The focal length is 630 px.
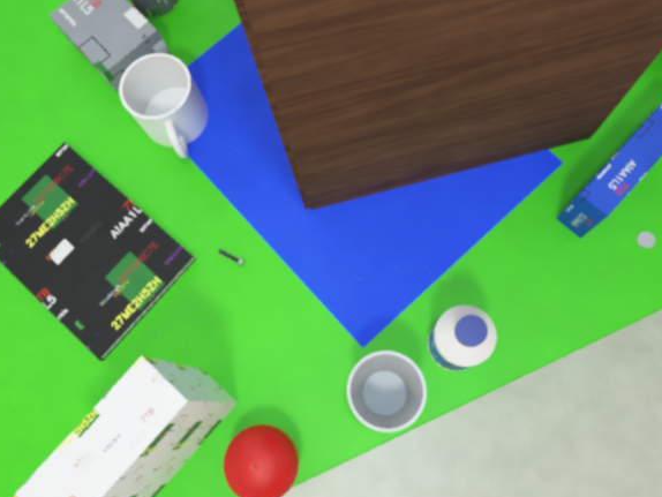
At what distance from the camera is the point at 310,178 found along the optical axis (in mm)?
678

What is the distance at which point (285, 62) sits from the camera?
1.480ft

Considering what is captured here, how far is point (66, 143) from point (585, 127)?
0.645 meters

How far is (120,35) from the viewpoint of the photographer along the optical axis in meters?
0.790

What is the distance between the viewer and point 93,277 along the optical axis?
0.766 metres

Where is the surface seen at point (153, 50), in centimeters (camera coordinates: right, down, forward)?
(-23.0, -25.8, 81.3)

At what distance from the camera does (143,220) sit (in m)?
0.780

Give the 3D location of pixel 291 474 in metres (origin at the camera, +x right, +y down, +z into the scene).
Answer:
(-0.041, 0.234, 0.657)

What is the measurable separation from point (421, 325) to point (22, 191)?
20.86 inches

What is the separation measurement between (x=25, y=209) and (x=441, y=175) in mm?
525

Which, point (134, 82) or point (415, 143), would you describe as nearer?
point (415, 143)

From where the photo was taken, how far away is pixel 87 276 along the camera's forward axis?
0.767m

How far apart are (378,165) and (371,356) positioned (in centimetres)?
20.7

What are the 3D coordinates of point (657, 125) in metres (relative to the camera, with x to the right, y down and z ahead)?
(0.353, -0.133, 0.685)

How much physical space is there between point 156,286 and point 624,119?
0.611 meters

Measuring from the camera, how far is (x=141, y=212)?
2.568ft

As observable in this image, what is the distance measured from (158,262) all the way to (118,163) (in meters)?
0.153

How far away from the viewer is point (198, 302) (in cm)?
76.4

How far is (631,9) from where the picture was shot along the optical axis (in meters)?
0.502

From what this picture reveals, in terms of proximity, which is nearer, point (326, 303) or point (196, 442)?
point (196, 442)
